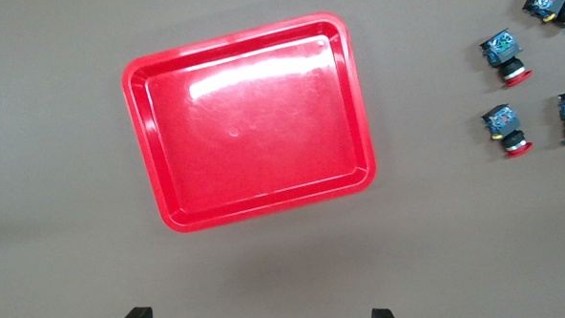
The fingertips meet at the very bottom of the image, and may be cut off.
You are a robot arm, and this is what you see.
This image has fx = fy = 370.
Input: Is the fingertip distance to the red tray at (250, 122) shorter than 23 centimeters?
1: No
2: Yes
Output: 1
